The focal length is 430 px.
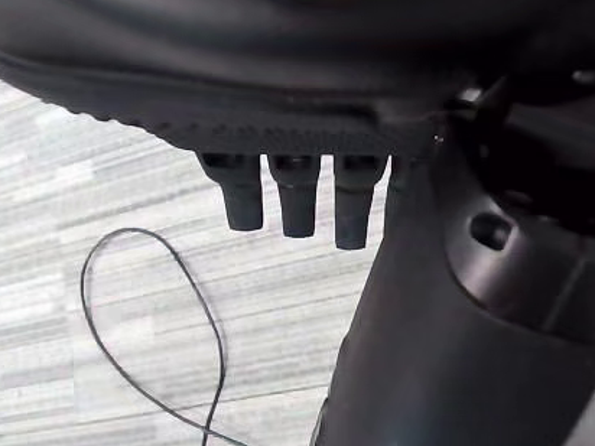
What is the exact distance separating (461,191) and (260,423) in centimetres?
69.9

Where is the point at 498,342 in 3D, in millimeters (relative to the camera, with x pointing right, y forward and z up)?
(26, 53, -15)

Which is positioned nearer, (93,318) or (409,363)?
(409,363)

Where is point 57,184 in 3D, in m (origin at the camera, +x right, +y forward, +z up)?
(-0.445, 0.884, 0.071)

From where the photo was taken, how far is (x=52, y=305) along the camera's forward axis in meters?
0.850

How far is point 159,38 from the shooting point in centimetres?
5.0

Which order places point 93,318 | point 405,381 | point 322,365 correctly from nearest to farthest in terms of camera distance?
point 405,381, point 322,365, point 93,318

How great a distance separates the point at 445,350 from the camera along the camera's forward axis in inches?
2.29

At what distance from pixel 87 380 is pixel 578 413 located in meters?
0.879

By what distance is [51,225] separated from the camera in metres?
0.876

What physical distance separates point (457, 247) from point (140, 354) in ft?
2.621

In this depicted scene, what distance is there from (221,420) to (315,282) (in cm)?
26.7

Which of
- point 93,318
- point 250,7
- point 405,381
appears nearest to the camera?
point 250,7

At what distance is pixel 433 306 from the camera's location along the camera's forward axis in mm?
59

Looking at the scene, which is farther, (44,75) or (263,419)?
(263,419)

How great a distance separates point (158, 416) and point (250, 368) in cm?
18.5

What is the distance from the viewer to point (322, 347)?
65.3 centimetres

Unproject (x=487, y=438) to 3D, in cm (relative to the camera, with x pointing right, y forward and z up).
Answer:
(2.9, 6.2, -3.3)

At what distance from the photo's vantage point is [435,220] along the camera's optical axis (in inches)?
2.31

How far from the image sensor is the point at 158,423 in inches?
29.08

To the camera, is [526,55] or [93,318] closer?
[526,55]

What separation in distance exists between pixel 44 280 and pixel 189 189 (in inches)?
13.26

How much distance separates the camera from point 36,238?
0.885 m
